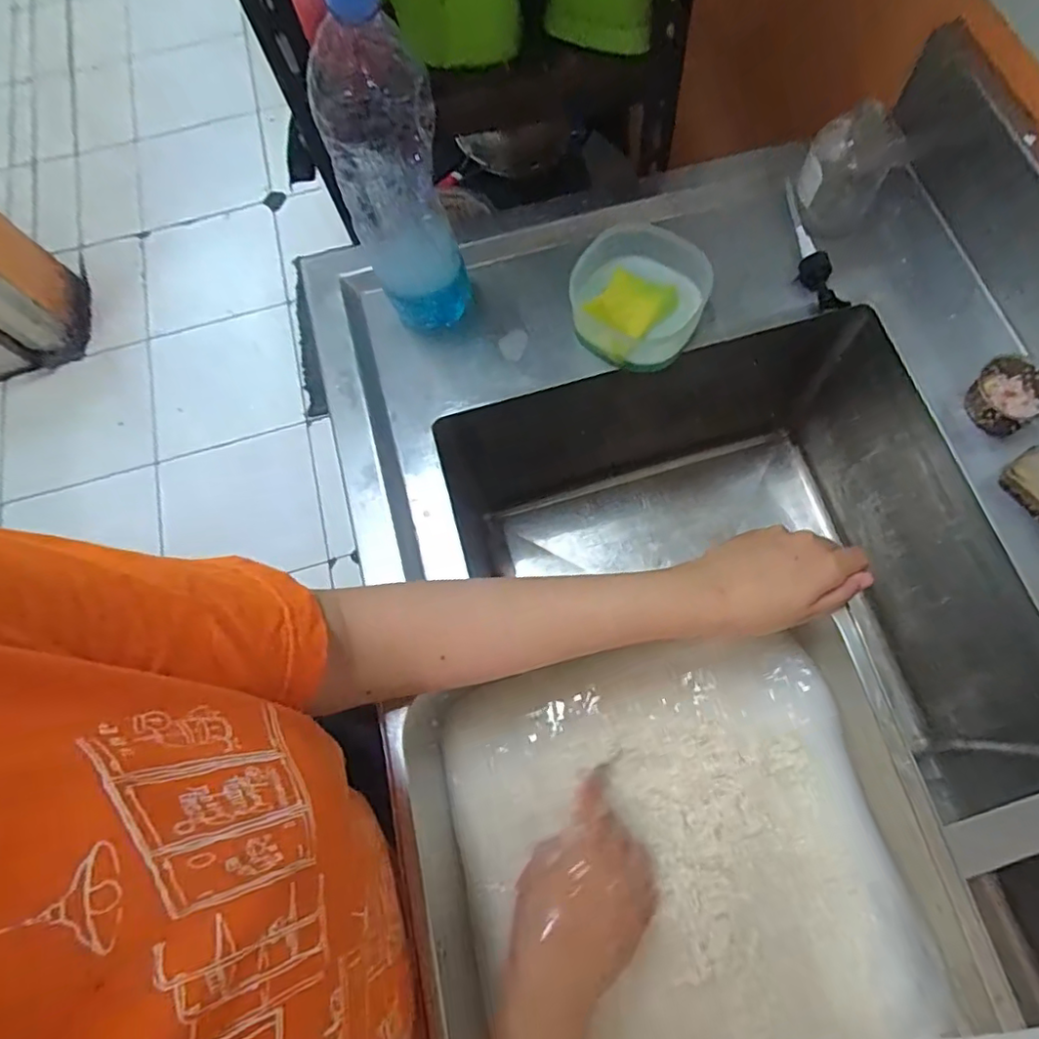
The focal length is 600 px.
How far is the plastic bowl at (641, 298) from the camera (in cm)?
62.1
